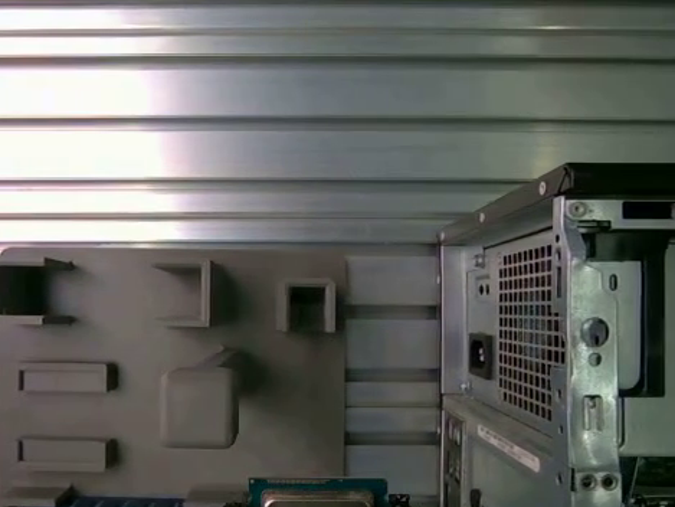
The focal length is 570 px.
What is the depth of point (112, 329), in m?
0.354
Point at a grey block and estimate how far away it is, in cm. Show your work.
Pixel: (200, 395)
Opposite edges: (199, 363), (199, 447)
Size in pixels = 447 - 363 = 84 px
Physical size ≈ 3.1 cm
Distance from the camera = focal length * physical size / size in pixels = 570 * 3.1 / 84 = 21.0 cm
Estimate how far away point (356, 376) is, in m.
0.360
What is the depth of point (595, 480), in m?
0.186
